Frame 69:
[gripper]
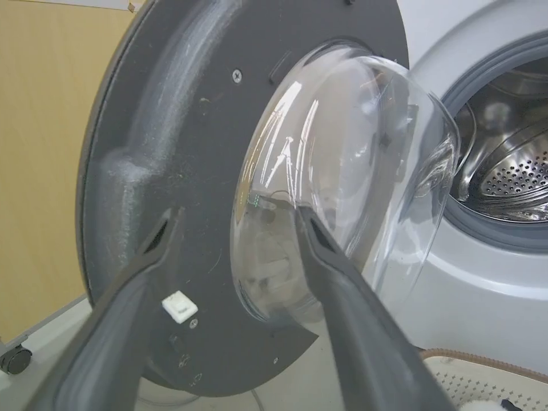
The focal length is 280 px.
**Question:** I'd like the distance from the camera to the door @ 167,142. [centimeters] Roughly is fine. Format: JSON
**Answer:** {"estimate_cm": 15}

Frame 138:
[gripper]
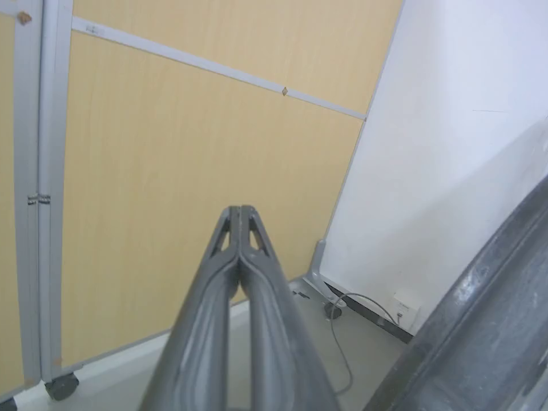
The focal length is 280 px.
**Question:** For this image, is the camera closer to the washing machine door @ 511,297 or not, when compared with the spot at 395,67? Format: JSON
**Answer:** {"estimate": true}

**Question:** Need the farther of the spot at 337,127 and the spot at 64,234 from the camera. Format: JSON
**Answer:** {"estimate": "spot at 337,127"}

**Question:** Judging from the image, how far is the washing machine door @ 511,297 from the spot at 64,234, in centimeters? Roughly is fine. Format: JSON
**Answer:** {"estimate_cm": 60}

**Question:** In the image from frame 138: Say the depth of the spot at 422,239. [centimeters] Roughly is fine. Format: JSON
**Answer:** {"estimate_cm": 107}

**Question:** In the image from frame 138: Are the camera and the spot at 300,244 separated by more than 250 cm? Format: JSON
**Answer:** {"estimate": false}

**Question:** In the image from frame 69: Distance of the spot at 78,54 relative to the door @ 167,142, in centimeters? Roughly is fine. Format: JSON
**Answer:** {"estimate_cm": 63}

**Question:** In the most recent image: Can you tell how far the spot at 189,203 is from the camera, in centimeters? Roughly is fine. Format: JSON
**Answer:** {"estimate_cm": 66}

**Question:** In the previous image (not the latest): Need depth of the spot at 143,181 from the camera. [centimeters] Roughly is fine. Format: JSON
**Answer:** {"estimate_cm": 15}

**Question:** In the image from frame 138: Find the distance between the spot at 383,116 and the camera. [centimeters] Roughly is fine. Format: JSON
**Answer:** {"estimate_cm": 111}

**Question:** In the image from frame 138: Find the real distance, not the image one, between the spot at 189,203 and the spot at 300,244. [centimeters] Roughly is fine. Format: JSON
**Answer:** {"estimate_cm": 58}

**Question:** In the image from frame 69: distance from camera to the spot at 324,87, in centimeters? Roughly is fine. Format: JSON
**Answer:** {"estimate_cm": 20}

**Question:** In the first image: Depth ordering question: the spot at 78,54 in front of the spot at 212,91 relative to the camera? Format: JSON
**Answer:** {"estimate": false}

